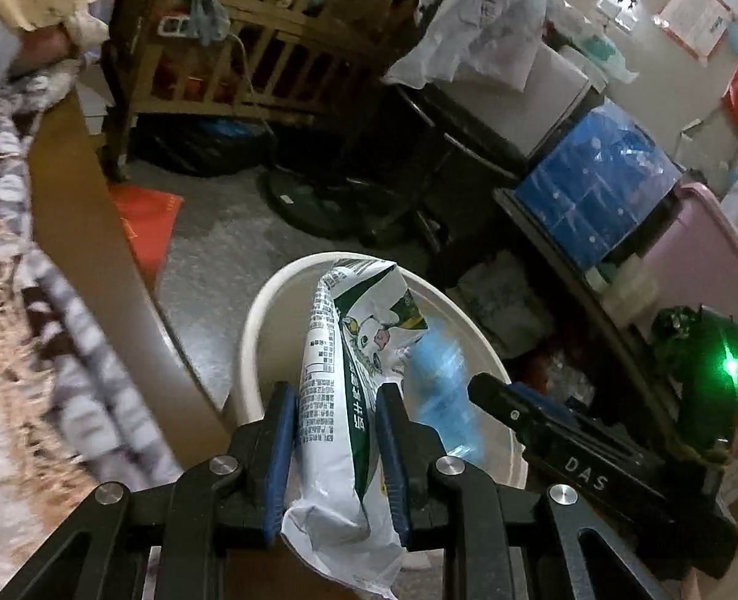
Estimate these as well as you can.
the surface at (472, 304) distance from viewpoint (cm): 100
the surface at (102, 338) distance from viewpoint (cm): 16
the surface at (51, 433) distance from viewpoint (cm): 12
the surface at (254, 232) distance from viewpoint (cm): 98
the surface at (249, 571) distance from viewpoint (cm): 14
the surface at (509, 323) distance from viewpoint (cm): 94
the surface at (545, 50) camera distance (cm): 83
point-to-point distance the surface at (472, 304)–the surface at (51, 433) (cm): 98
